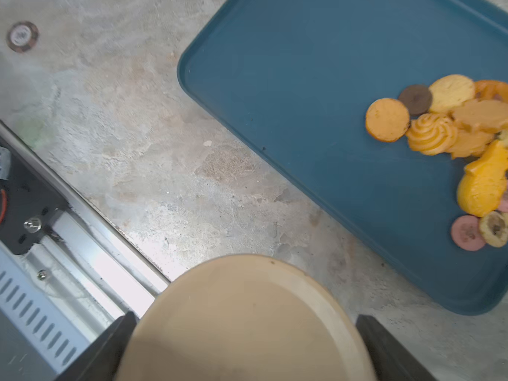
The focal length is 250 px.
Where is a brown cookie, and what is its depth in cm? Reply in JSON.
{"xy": [415, 96], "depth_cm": 25.1}
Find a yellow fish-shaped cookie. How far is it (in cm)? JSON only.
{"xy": [482, 186], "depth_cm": 21.6}
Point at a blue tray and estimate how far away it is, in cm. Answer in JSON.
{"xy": [338, 26], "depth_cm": 28.1}
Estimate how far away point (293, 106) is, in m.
0.271
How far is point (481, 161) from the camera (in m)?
0.215
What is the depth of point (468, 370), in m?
0.223
